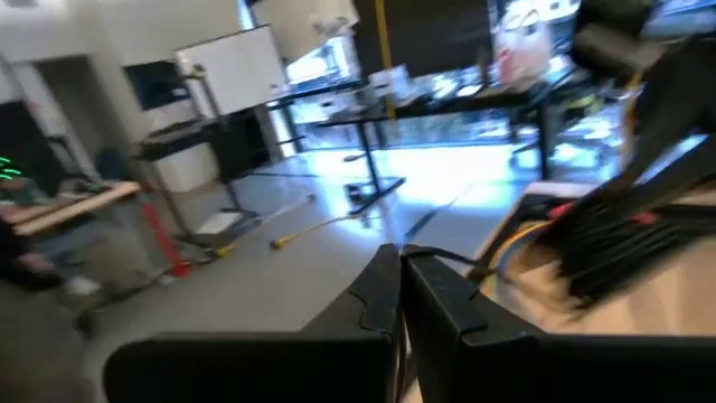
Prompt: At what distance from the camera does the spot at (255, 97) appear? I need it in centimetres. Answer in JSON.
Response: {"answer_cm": 382.6}

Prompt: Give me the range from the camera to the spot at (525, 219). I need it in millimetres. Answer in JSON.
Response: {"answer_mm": 682}

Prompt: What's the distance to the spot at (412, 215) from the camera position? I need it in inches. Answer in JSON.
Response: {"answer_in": 110.1}

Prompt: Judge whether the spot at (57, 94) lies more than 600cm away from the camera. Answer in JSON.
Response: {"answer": false}

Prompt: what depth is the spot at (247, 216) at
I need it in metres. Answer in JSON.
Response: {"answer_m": 3.299}

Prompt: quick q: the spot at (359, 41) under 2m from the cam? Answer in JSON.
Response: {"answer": false}

